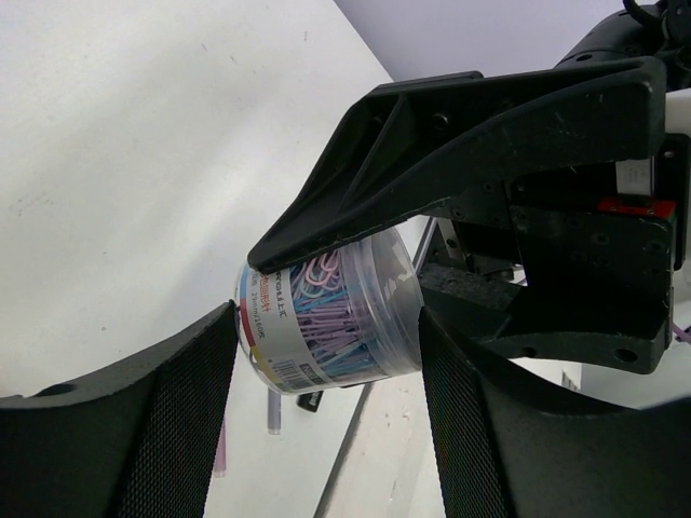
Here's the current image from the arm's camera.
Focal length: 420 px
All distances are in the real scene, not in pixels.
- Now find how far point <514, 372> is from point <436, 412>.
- Looks like 3.5 centimetres.
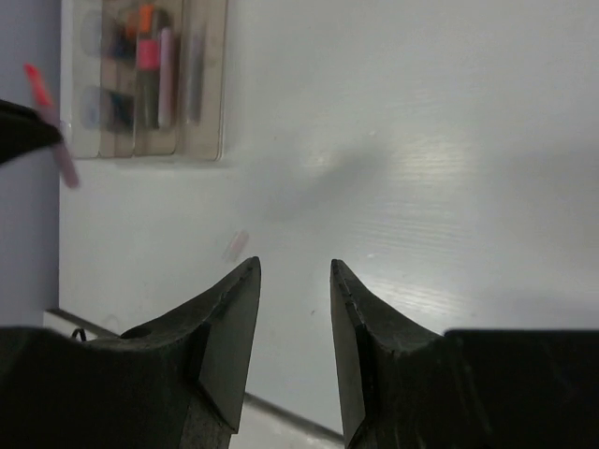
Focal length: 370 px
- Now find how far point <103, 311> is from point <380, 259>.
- Looks like 48.7 centimetres.
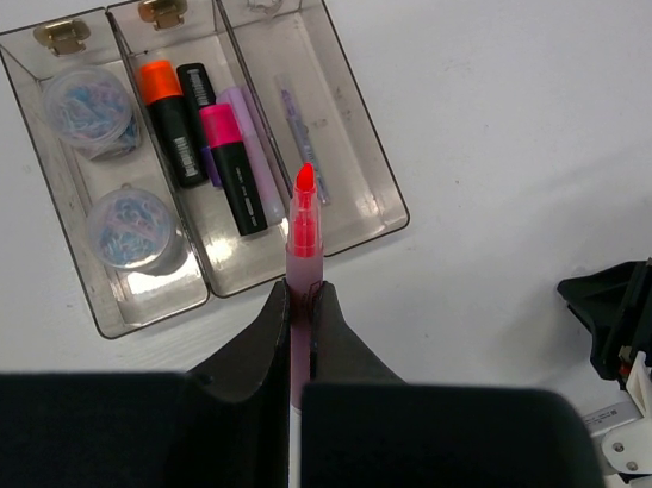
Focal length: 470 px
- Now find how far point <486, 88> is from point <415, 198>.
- Looks like 13.3 centimetres.
